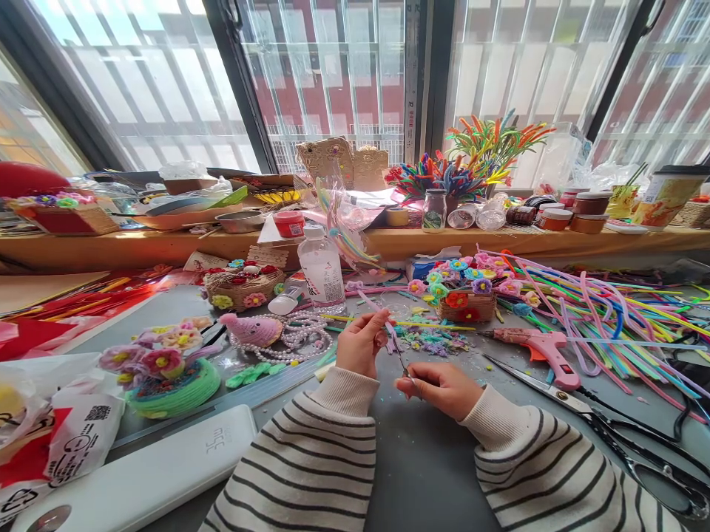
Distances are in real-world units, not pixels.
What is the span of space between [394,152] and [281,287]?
3.066 ft

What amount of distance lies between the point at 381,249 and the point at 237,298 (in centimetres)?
30.5

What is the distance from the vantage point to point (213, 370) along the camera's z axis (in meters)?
0.335

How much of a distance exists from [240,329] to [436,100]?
3.695 feet

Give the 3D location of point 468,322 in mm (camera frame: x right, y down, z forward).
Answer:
(202, 134, 388)

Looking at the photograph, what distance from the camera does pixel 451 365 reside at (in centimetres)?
24.2

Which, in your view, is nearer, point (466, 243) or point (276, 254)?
point (466, 243)

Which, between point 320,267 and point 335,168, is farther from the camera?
point 335,168

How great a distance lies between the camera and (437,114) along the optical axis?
83.6cm

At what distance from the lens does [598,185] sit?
0.773 m

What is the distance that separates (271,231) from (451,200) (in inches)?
18.17

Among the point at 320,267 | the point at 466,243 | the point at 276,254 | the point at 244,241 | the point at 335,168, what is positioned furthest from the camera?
the point at 335,168

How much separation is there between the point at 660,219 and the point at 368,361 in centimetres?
75.5

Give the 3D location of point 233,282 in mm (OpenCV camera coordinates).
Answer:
(-210, 40, 472)

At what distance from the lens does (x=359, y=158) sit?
1023 mm

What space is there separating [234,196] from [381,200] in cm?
43.5

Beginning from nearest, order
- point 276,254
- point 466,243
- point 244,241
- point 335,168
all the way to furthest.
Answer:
point 466,243
point 276,254
point 244,241
point 335,168

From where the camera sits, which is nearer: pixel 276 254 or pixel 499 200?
pixel 276 254

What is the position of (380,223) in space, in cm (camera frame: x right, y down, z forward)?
(6.9, -14.3, 58.9)

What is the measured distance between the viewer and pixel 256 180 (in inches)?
37.20

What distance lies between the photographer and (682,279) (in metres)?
0.452

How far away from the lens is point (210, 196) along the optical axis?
0.672 meters

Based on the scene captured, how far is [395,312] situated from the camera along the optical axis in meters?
0.453
